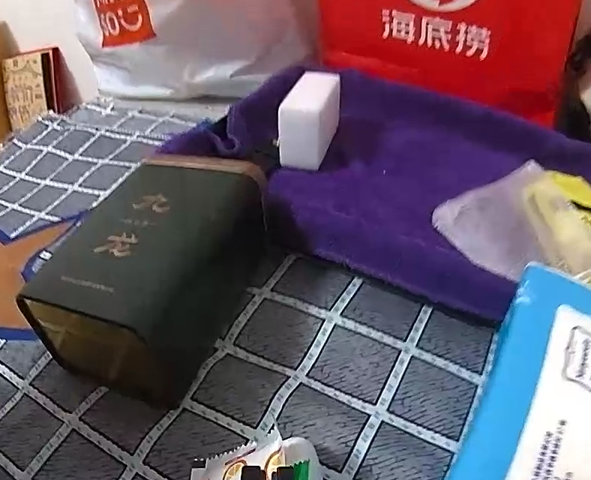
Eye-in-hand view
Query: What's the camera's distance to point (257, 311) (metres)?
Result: 0.245 m
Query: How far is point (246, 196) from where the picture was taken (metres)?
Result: 0.232 m
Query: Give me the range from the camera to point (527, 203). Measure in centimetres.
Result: 26.9 cm
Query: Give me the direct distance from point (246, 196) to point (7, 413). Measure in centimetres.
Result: 17.0 cm
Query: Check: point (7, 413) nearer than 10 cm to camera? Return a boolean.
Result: False
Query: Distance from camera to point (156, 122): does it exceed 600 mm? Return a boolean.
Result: False
